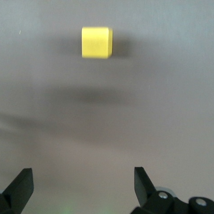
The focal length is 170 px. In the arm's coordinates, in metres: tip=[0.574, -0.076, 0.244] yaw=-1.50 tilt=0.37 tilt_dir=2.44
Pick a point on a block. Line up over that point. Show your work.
Block: at (96, 42)
Where the gripper would land: (118, 94)
Offset right in the picture: about -0.037 m
Offset up in the picture: about 0.110 m
Picture right, in the arm's axes = (cos(yaw), sin(yaw)) = (cos(-1.50), sin(-1.50)) = (0.071, -0.997)
Picture up, in the arm's axes = (-sin(yaw), cos(yaw)) = (0.997, 0.071)
Move = offset right * picture right + offset up * picture up = -0.037 * (0.071, -0.997) + 0.110 * (0.997, 0.071) = (0.107, 0.045) m
New position = tip + move = (0.574, -0.076) + (0.107, 0.045) = (0.681, -0.031) m
Length of the move = sqrt(0.107^2 + 0.045^2) = 0.116 m
Lined up before moving (within 0.02 m)? 0.116 >= 0.02, so no
